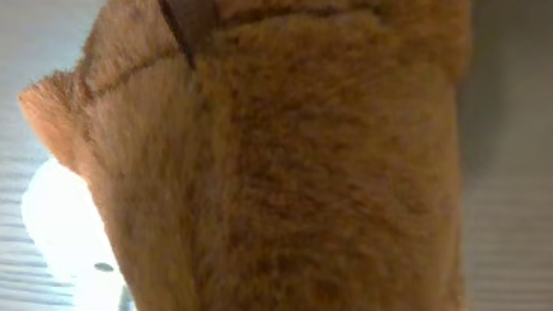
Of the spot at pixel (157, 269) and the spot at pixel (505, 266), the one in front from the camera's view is the spot at pixel (157, 269).
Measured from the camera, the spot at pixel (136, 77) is 8.1 centimetres away.
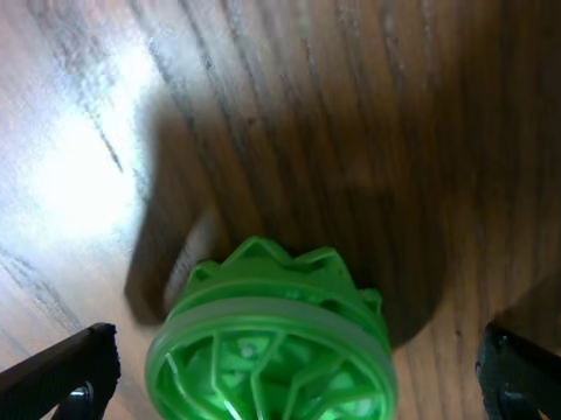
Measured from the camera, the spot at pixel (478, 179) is 7.2 centimetres away.
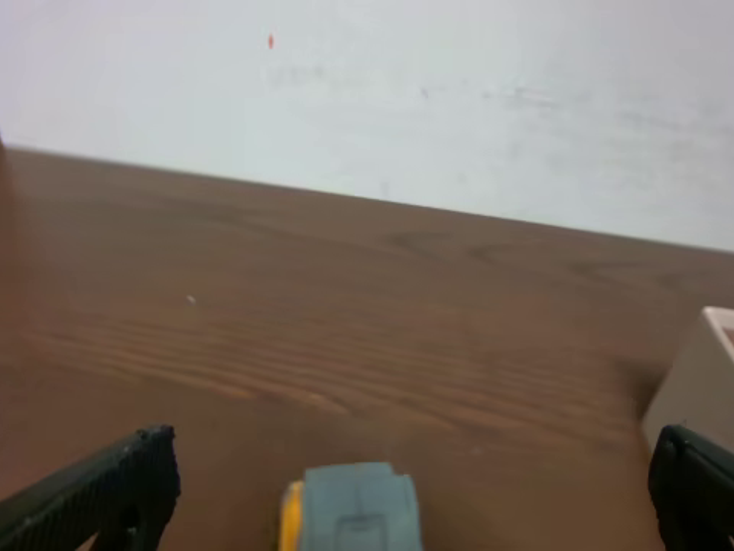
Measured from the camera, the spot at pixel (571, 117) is 52.5 centimetres away.
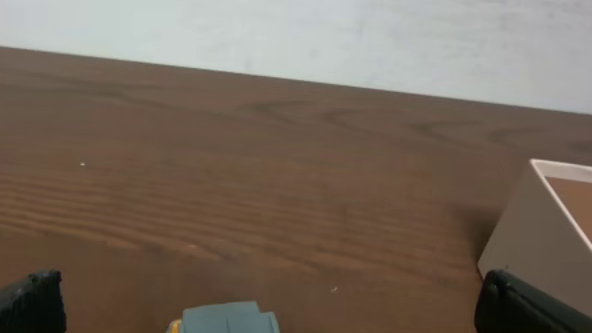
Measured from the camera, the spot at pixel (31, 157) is 39.0 centimetres away.
